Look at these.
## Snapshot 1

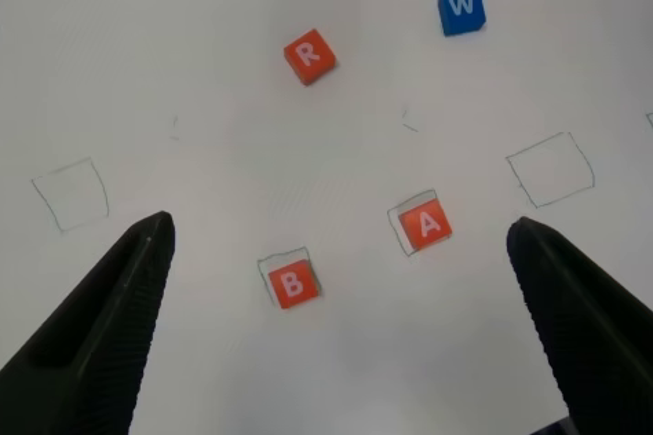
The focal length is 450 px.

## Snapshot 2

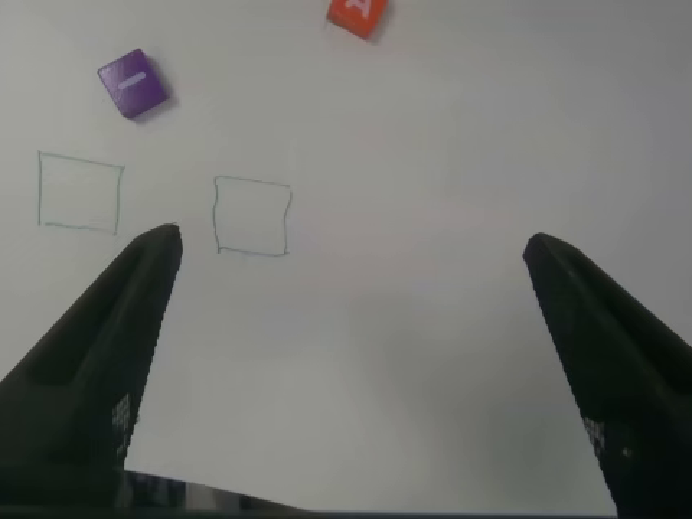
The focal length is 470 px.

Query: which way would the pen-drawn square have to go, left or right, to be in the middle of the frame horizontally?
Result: right
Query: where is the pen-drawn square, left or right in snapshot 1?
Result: right
